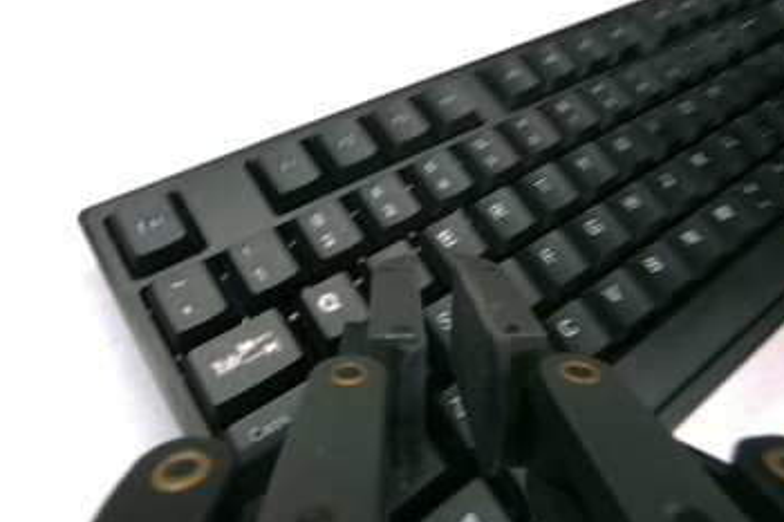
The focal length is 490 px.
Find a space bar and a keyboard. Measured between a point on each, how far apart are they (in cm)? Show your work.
Space bar: pixel (668, 357), depth ≈ 13.3 cm
Keyboard: pixel (626, 157), depth ≈ 15.9 cm
Offset across the image ≈ 6.0 cm
Depth offset = 15.9 - 13.3 = 2.6 cm
Straight-line distance = √(offset across the image² + depth offset²) = √(6.0² + 2.6²) = 6.5 cm
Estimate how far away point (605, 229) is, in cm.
14.4
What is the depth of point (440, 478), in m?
0.108
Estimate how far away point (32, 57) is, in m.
0.161
